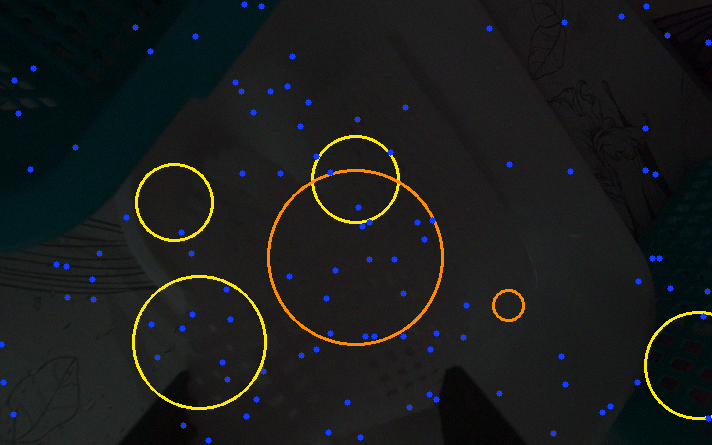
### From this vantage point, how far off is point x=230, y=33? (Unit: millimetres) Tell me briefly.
The distance between the lens and point x=230, y=33 is 92 mm.

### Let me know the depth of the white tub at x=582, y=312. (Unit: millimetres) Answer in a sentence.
Seen from the camera, the white tub at x=582, y=312 lies at a depth of 232 mm.

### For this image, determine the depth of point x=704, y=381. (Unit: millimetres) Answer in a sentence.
Relative to the camera, point x=704, y=381 sits at a depth of 189 mm.

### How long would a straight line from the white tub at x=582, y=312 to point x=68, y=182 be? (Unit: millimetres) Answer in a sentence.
The distance separating the white tub at x=582, y=312 and point x=68, y=182 is roughly 247 mm.

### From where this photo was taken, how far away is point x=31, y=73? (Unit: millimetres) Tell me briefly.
The depth at point x=31, y=73 is 150 mm.

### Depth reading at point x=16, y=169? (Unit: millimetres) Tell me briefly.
The photo places point x=16, y=169 at a depth of 90 mm.

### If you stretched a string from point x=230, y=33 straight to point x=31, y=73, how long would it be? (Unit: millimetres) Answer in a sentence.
The segment joining point x=230, y=33 and point x=31, y=73 has a length of 126 mm.

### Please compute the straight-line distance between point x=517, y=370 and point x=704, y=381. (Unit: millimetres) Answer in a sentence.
Measured point to point, point x=517, y=370 and point x=704, y=381 are 82 mm apart.

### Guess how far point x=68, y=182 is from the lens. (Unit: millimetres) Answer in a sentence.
Relative to the camera, point x=68, y=182 sits at a depth of 84 mm.

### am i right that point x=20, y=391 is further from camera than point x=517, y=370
No

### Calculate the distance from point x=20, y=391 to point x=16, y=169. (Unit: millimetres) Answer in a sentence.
The vector from point x=20, y=391 to point x=16, y=169 has a length of 139 mm.

